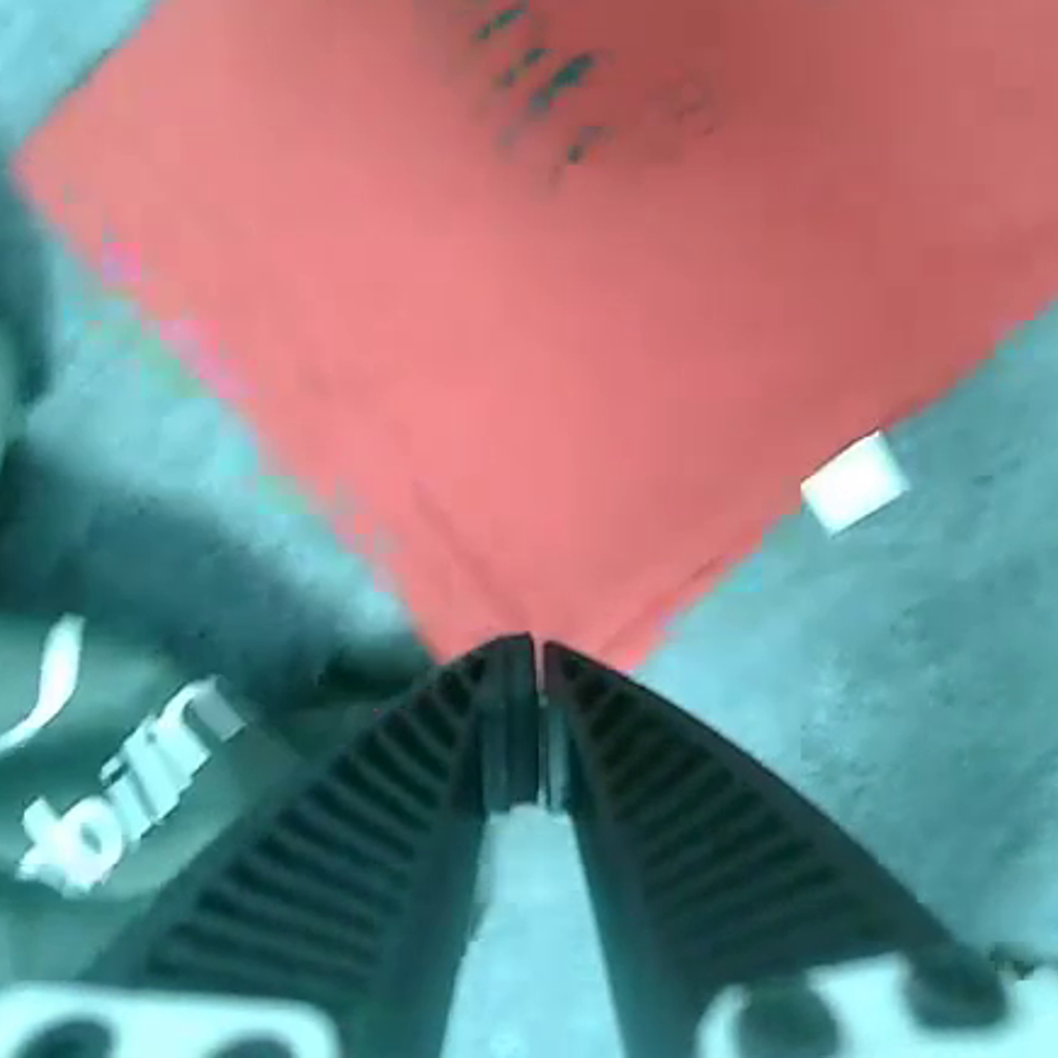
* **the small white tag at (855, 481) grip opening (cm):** 1.3
